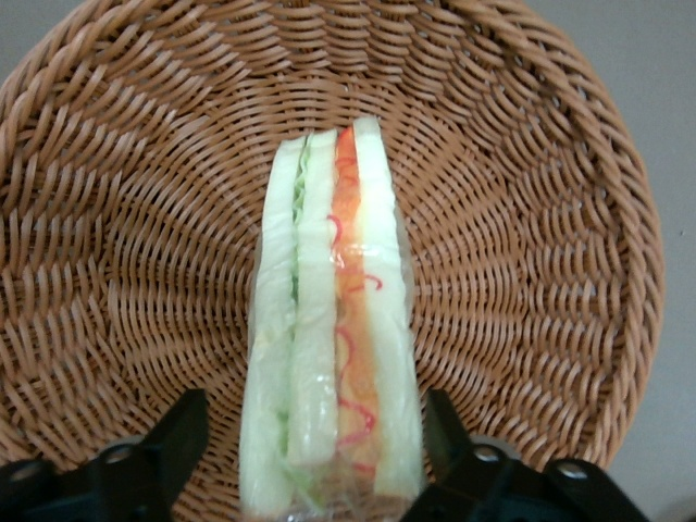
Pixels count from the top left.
**Question:** Compute the distance from the fingertips to the sandwich at (331, 326). Report lengths in inches.
**Answer:** 1.9 inches.

